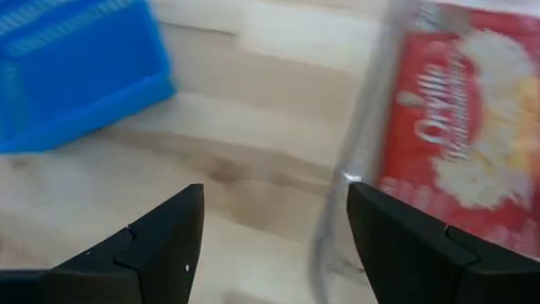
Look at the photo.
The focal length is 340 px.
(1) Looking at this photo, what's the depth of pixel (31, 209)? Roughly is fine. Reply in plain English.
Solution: Relative to the camera, pixel (31, 209) sits at a depth of 0.27 m.
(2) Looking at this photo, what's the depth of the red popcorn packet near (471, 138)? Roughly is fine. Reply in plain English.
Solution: Relative to the camera, the red popcorn packet near (471, 138) sits at a depth of 0.22 m.
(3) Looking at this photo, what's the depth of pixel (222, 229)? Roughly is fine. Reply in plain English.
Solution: Relative to the camera, pixel (222, 229) sits at a depth of 0.26 m.
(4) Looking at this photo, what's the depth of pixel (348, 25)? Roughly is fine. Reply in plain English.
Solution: Relative to the camera, pixel (348, 25) sits at a depth of 0.27 m.
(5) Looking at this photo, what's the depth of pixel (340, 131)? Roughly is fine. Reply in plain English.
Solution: Relative to the camera, pixel (340, 131) sits at a depth of 0.26 m.
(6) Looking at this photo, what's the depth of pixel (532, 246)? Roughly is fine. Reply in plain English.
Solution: Relative to the camera, pixel (532, 246) sits at a depth of 0.22 m.
